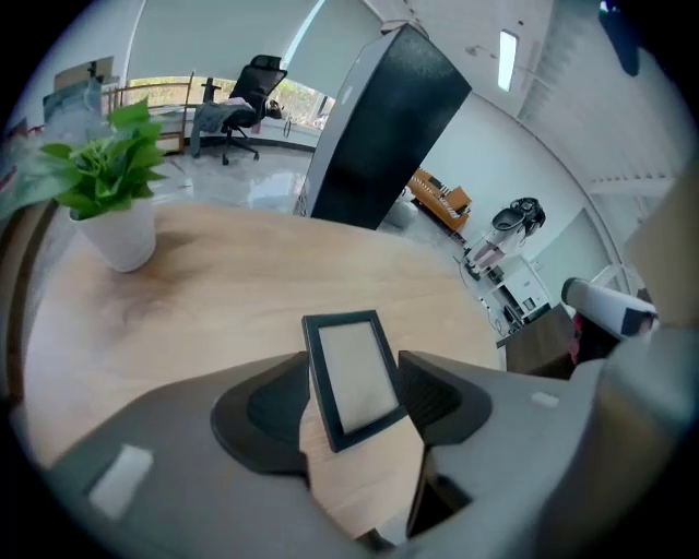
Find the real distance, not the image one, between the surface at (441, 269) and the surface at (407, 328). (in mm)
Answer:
Estimated: 333 millimeters.
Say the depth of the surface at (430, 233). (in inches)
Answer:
Depth: 85.5 inches.
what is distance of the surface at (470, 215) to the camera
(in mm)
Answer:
Maybe 2678 millimeters.
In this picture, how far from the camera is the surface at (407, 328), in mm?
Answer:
About 280 millimeters.
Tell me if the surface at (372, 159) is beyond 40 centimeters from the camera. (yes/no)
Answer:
yes
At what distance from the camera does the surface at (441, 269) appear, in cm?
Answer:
Estimated at 51.4 centimeters.
